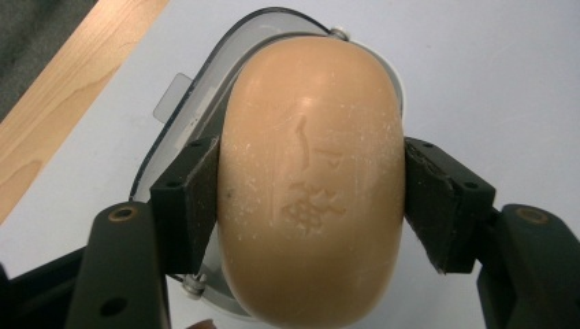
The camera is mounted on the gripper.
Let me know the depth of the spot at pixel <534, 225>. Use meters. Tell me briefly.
0.066 m or so.
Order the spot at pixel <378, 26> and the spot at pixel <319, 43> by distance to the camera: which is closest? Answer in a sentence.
The spot at pixel <319, 43> is nearer.
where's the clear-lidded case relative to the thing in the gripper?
It's underneath the held bar, lying on the white surface.
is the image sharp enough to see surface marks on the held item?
Yes, the marks are visible
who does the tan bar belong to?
Can't tell from the photo
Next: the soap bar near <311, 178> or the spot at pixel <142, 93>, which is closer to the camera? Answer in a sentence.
It looks like the soap bar near <311, 178> is nearer.
